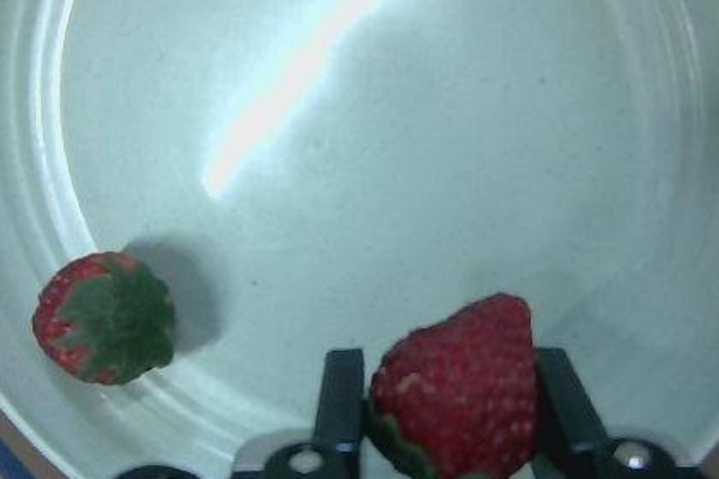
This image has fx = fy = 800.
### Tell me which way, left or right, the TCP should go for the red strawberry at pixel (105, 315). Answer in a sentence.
The answer is left.

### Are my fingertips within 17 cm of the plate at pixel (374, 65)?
yes

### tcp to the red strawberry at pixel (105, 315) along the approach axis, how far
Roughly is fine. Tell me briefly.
About 2 cm along the axis.

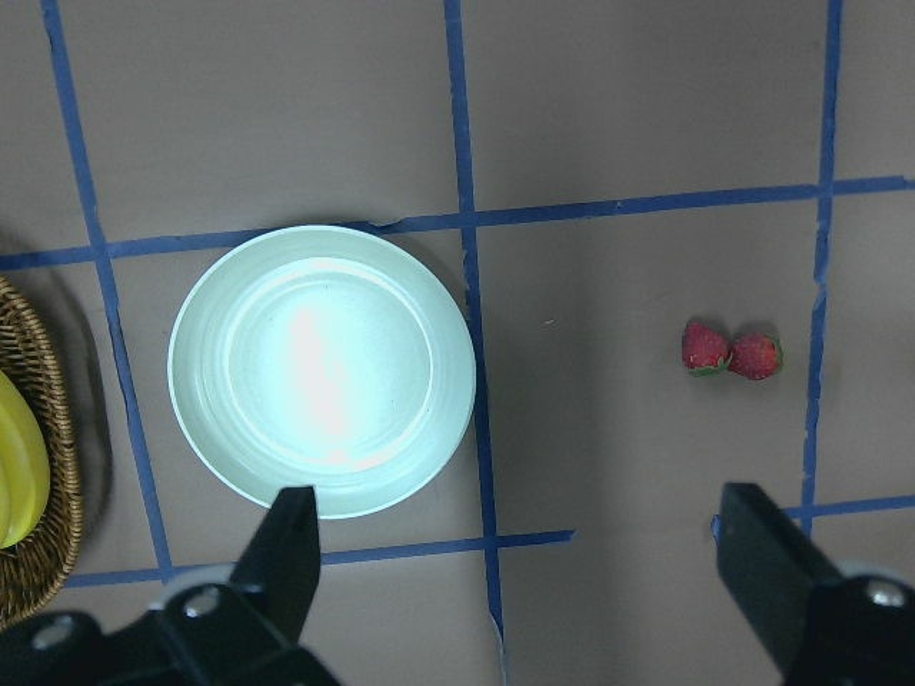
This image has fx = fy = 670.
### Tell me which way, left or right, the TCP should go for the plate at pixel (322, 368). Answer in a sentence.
The answer is left.

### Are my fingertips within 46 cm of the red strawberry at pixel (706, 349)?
yes

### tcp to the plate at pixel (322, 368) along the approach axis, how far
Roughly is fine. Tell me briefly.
About 29 cm along the axis.

